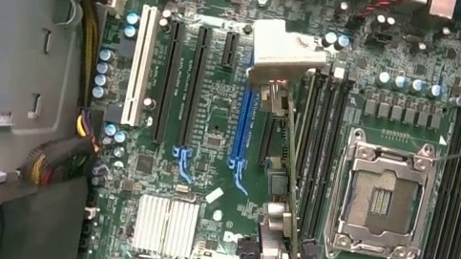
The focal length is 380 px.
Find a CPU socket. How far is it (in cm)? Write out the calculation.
Location: (383, 185)
Endpoints: (369, 255), (390, 149)
Apparent span = √((390 − 369)² + (255 − 149)²) = 108 px
Real span ≈ 8.3 cm
Distance from the camera = focal length × real span / apparent span = 380 × 8.3 / 108 = 29.2 cm
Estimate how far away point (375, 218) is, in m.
0.288
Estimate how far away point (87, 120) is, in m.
0.247
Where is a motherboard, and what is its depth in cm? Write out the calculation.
Location: (190, 172)
Endpoints: (100, 138), (445, 177)
Apparent span = √((445 − 100)² + (177 − 138)²) = 347 px
Real span ≈ 26.1 cm
Distance from the camera = focal length × real span / apparent span = 380 × 26.1 / 347 = 28.6 cm
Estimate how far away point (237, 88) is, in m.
0.282
